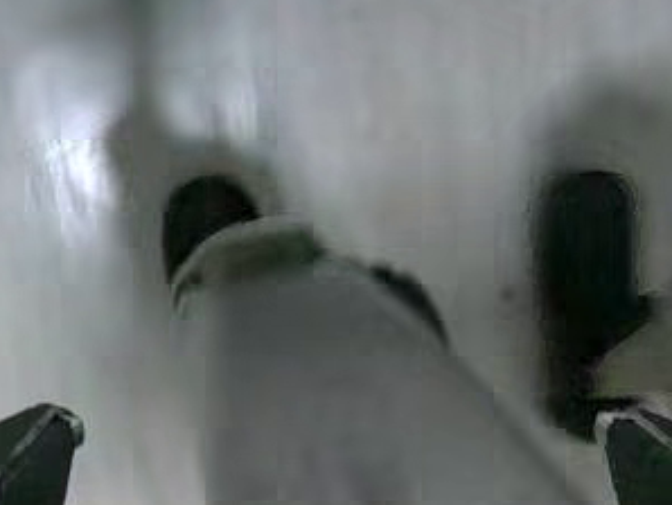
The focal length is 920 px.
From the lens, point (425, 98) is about 63 centimetres away.
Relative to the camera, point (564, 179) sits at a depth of 66 centimetres.
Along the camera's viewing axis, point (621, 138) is 66 centimetres out.
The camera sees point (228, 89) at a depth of 62 centimetres.
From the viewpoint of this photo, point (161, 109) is 61 centimetres away.
